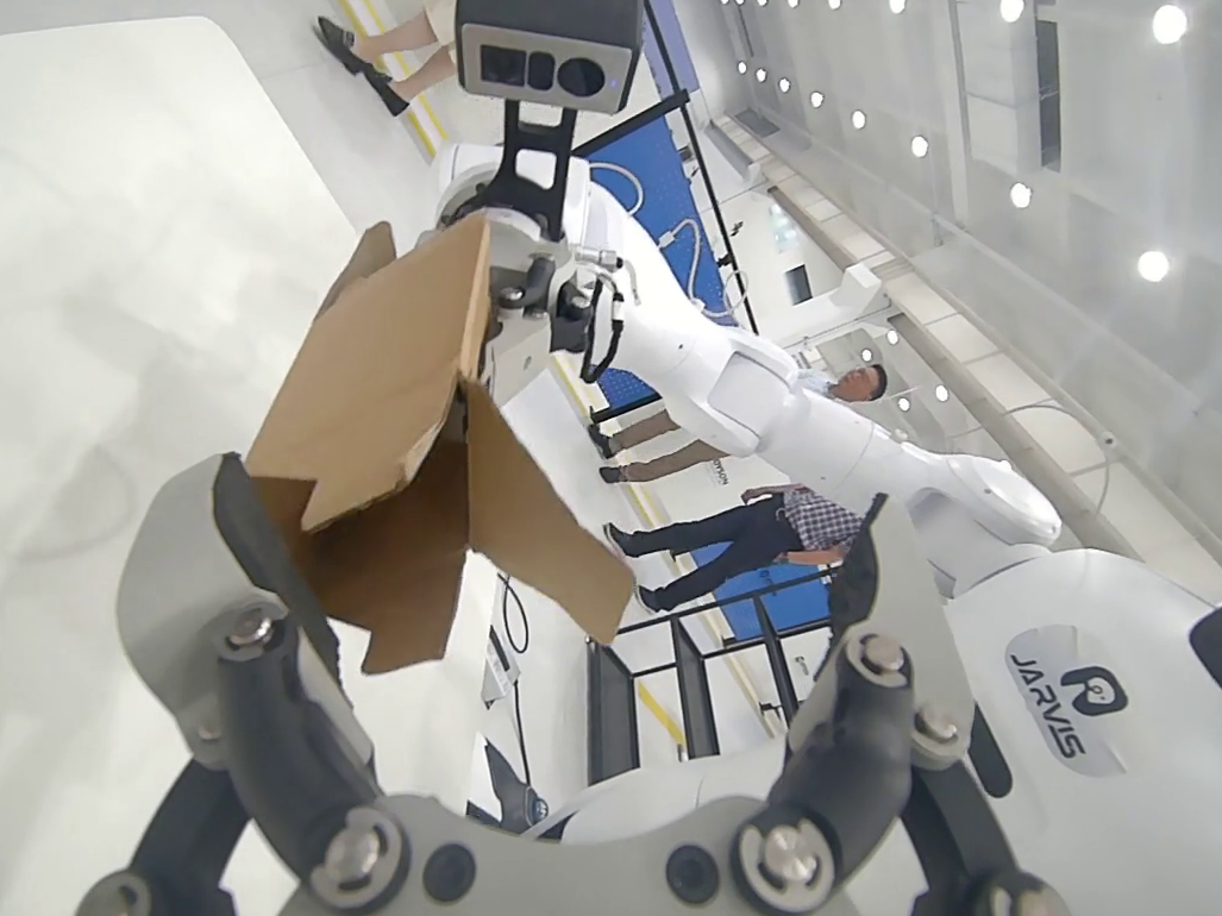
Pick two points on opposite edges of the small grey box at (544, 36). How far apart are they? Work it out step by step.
Physical size ≈ 6.4 cm
Edges: (456, 23), (640, 51)
Size in the image = √((640 - 456)² + (51 - 23)²) = 186 px
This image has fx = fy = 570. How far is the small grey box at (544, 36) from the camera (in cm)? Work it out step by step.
Depth = focal length · physical size / size in the image = 570 · 6.4 / 186 = 19.6 cm
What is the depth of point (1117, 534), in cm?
350.4
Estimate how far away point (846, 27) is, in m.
4.784
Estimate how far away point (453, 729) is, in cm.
50.7
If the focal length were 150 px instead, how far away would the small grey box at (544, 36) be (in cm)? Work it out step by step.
Depth = focal length · physical size / size in the image = 150 · 6.4 / 186 = 5.2 cm
